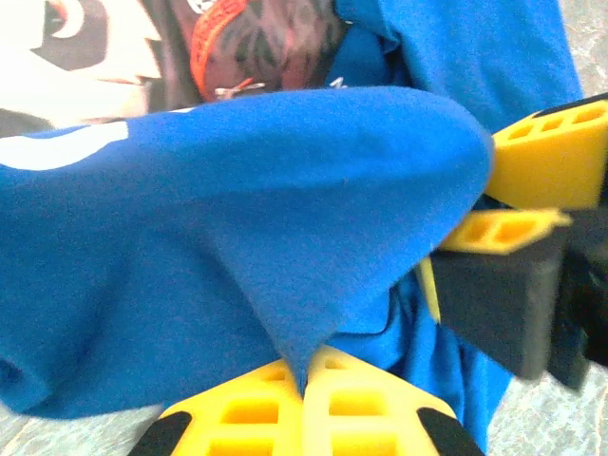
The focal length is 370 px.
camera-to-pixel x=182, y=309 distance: 11.6 centimeters
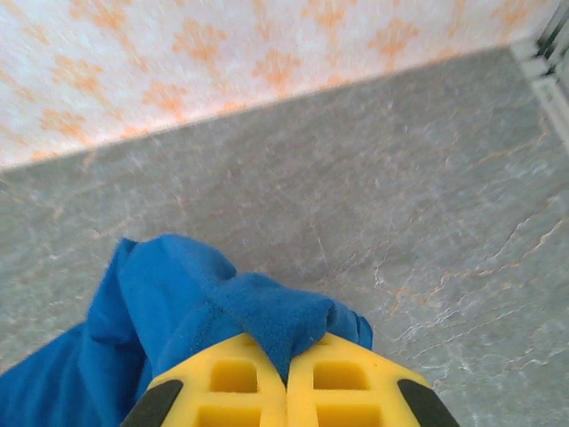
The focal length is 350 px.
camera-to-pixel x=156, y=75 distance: 39.9 centimeters
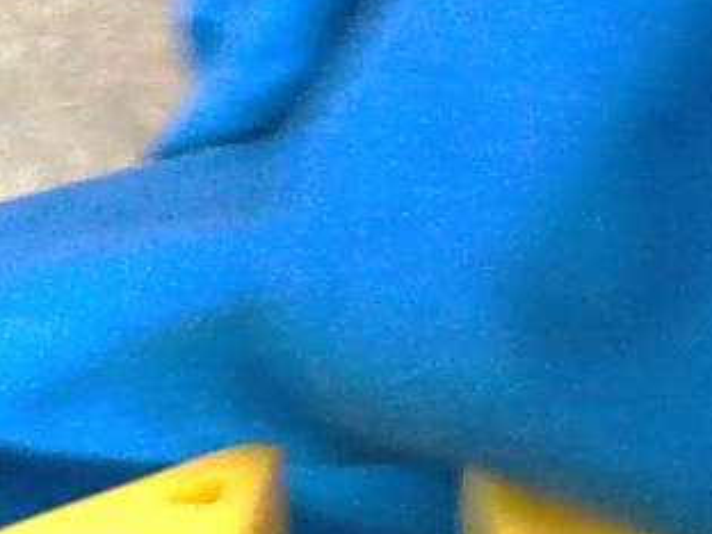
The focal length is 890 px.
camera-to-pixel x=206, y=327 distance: 8.6 centimeters
